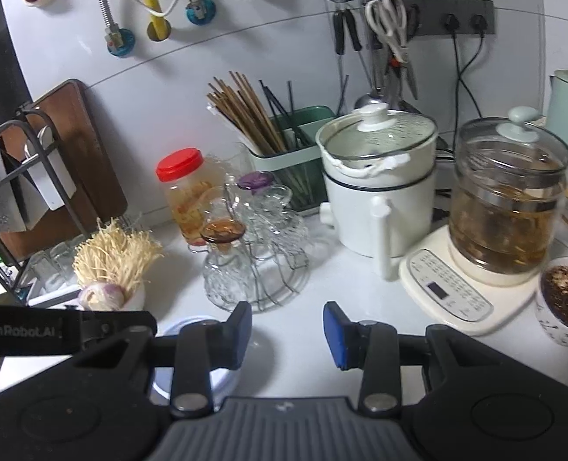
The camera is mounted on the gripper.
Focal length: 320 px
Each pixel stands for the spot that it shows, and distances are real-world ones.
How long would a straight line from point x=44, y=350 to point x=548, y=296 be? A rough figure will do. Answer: About 0.45 metres
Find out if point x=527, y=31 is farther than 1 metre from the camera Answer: No
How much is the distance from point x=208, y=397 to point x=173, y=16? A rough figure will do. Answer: About 0.61 metres
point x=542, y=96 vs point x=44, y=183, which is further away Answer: Point x=542, y=96
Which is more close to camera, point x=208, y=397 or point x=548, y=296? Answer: Point x=208, y=397
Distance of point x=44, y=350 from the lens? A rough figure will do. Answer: About 0.09 metres
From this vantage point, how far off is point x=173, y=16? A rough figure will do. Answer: About 0.46 metres
